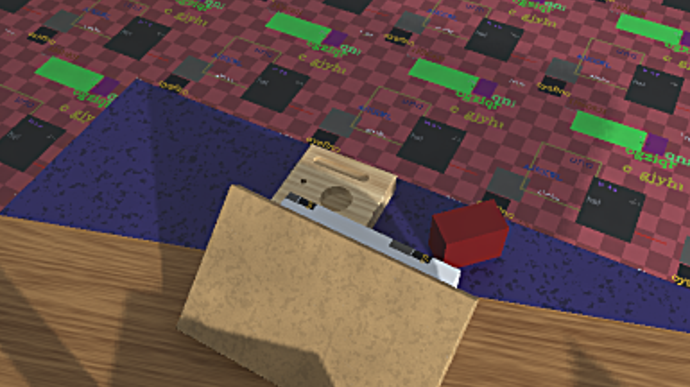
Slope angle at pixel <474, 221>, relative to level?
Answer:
0°
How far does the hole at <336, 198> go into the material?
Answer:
0.009 m
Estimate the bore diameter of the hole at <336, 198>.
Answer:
0.023 m
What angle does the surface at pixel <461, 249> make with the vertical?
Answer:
1°
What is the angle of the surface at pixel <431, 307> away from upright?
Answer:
50°
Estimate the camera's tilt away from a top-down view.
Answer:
39°
